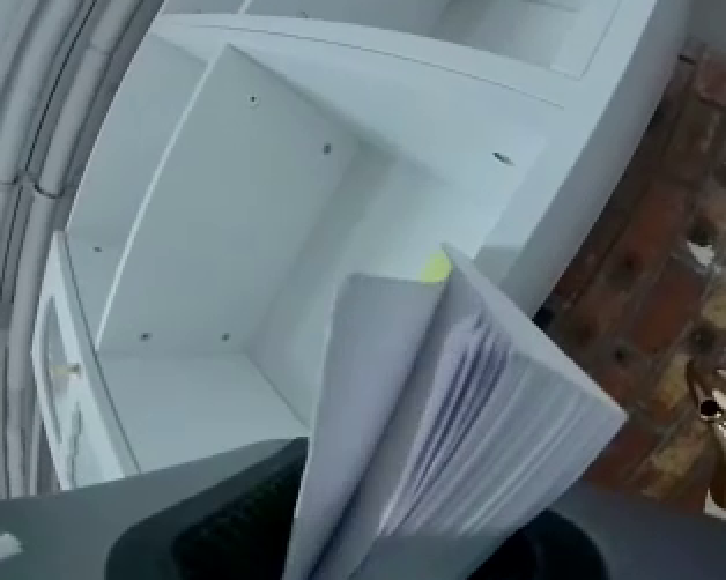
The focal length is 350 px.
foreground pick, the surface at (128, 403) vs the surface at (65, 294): The surface at (128, 403).
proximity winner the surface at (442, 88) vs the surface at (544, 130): The surface at (544, 130).
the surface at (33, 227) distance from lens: 89.3 cm.
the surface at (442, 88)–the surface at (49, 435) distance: 74.7 cm.
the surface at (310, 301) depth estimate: 50.2 cm.
